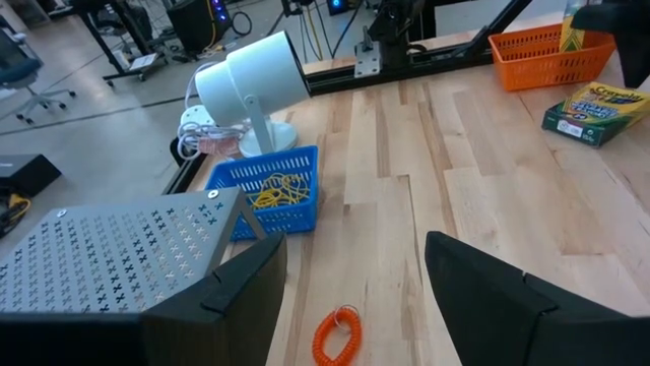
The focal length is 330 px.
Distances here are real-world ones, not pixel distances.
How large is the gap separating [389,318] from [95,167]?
3.034m

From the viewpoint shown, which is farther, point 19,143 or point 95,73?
point 95,73

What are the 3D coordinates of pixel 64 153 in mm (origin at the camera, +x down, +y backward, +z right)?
(-303, -2997, -2428)

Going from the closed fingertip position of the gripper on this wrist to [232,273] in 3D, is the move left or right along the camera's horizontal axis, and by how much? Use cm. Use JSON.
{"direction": "left", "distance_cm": 3.1}

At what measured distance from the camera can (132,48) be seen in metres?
4.435

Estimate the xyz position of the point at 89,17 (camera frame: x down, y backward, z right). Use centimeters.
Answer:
(-190.9, -369.5, -270.5)

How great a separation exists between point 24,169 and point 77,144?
2.120ft

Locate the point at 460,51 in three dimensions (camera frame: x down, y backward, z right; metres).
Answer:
(-0.252, -0.612, 0.248)

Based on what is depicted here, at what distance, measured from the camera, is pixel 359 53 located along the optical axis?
0.733 metres

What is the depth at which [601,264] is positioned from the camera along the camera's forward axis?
296 millimetres

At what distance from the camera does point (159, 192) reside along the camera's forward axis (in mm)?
2147

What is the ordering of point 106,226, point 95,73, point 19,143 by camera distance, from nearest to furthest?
point 106,226 < point 19,143 < point 95,73

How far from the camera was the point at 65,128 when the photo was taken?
135.84 inches

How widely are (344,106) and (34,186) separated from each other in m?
2.990

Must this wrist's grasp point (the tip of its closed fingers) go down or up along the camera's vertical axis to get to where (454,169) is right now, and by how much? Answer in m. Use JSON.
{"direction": "up", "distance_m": 0.041}

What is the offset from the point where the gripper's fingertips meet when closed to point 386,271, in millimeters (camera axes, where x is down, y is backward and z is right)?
(71, -236, 51)

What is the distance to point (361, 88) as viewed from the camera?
0.660 m

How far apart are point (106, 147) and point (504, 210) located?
3305mm

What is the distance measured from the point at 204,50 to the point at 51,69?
8.529ft

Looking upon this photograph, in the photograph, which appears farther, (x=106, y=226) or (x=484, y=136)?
(x=484, y=136)

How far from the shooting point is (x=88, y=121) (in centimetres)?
344.0

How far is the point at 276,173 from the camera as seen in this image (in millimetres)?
471

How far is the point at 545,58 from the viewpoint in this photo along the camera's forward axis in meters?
0.480

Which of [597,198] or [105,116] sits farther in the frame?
[105,116]

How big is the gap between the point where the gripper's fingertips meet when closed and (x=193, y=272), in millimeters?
160

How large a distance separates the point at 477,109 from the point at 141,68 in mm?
4500

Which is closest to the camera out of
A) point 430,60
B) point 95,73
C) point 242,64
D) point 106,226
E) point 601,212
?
point 106,226
